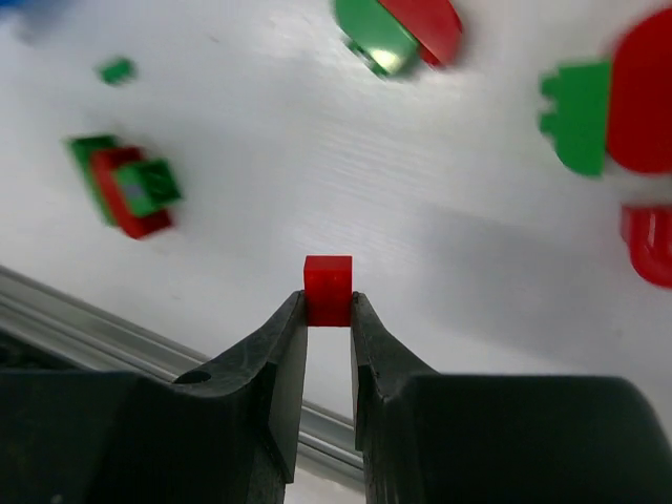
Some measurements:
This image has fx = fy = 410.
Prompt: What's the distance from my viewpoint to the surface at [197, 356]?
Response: 348 millimetres.

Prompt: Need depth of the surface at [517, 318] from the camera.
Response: 239 millimetres.

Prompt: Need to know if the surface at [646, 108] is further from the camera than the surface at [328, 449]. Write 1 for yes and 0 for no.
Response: 0

